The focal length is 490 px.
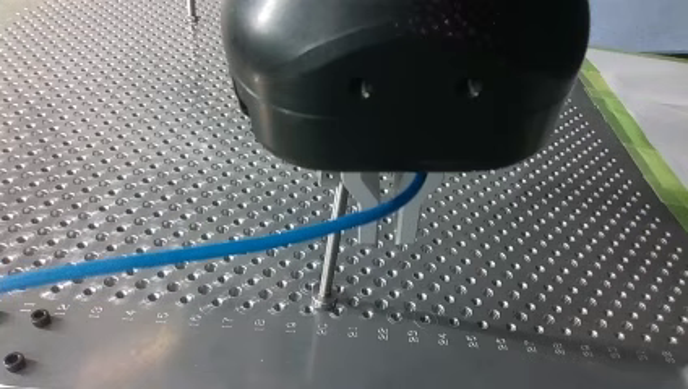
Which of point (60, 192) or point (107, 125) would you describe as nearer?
point (60, 192)

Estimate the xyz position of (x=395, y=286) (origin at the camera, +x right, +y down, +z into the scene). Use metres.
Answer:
(0.033, 0.055, 0.355)

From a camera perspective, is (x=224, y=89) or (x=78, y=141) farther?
(x=224, y=89)

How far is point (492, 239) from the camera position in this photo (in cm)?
41.1

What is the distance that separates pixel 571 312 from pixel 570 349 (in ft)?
0.117

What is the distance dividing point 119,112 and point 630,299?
478 millimetres

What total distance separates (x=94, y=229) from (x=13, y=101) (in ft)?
0.695

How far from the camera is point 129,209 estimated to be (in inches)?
14.87

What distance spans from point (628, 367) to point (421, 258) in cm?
15.5

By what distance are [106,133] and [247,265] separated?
21.0cm

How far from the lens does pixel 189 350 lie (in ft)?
0.960

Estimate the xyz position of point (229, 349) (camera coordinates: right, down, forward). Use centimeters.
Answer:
(-7.2, 8.4, 29.7)

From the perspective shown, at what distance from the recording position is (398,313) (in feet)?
1.104

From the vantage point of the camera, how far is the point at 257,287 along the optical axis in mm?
337

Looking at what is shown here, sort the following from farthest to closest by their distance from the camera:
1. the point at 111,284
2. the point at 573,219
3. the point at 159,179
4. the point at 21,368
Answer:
the point at 573,219, the point at 159,179, the point at 111,284, the point at 21,368

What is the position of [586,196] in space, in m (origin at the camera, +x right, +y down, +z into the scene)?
(0.230, -0.013, 0.480)

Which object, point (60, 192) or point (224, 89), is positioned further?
point (224, 89)

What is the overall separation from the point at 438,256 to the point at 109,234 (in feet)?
0.804

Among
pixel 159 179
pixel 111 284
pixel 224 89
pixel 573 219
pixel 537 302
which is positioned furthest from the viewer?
pixel 224 89

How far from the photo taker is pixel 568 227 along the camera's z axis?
43.8cm

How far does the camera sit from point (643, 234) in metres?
0.446

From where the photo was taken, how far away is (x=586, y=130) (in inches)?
23.26

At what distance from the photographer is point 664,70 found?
2.674 feet
